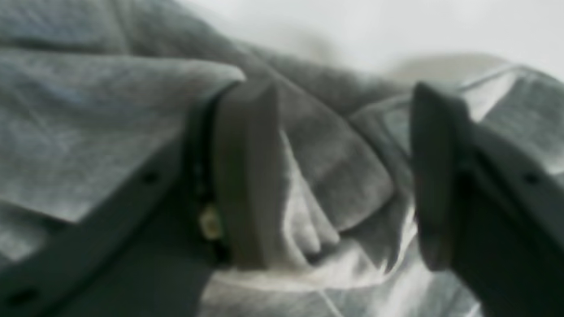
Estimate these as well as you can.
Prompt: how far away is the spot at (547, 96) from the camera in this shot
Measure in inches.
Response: 4.5 inches.

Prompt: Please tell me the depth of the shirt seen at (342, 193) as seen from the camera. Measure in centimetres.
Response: 12.0 centimetres.

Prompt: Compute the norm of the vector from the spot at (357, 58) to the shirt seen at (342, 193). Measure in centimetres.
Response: 5.1 centimetres.

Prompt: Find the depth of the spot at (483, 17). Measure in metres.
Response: 0.137 metres.

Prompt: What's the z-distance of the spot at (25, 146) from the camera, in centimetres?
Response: 12.9 centimetres.

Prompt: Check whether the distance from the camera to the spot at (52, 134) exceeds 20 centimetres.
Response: Nope.

